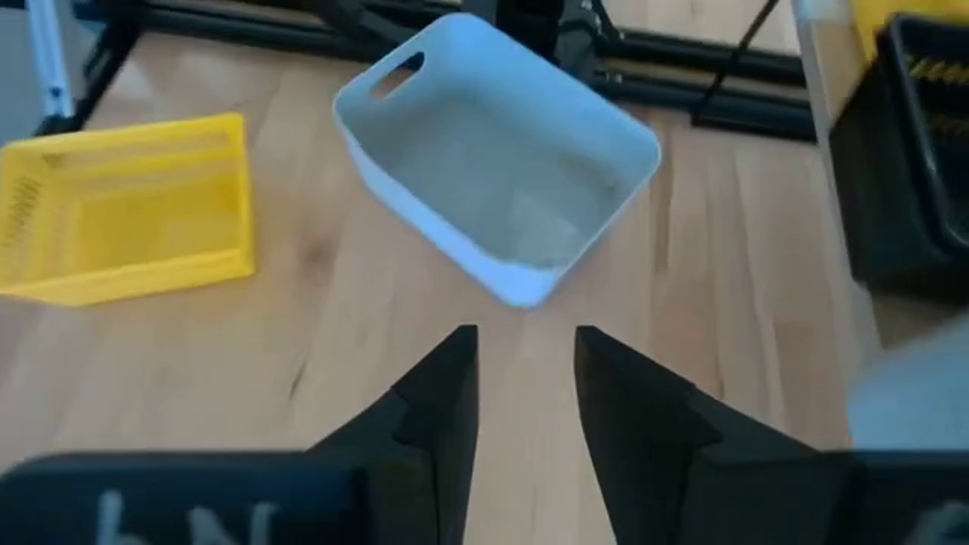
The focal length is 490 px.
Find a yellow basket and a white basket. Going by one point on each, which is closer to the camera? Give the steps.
Yellow basket: pixel (126, 199), depth ≈ 37.6 cm
White basket: pixel (500, 153), depth ≈ 41.9 cm
Compare the depths: 37.6 < 41.9
Answer: yellow basket
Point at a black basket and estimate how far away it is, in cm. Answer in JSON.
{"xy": [900, 133], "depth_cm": 20.0}
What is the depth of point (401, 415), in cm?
6.6
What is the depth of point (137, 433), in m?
0.31
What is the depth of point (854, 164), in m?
0.23
